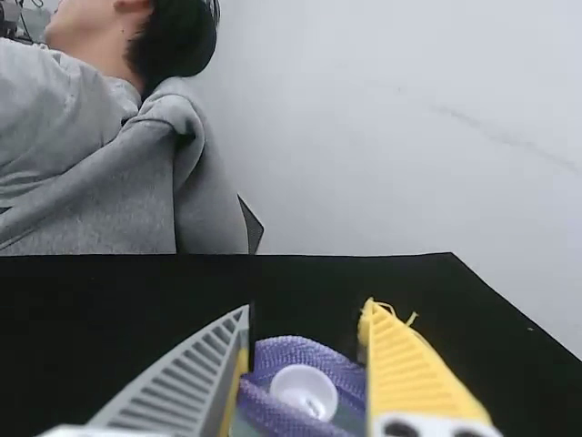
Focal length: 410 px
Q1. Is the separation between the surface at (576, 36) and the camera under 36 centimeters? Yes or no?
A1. no

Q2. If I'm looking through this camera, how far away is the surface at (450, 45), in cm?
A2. 77.3 centimeters

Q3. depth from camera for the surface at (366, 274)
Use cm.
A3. 54.4 centimeters

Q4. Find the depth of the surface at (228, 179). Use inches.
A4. 22.1 inches

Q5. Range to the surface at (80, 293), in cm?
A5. 37.6 centimeters

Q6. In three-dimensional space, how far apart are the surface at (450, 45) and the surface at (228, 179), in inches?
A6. 20.3 inches

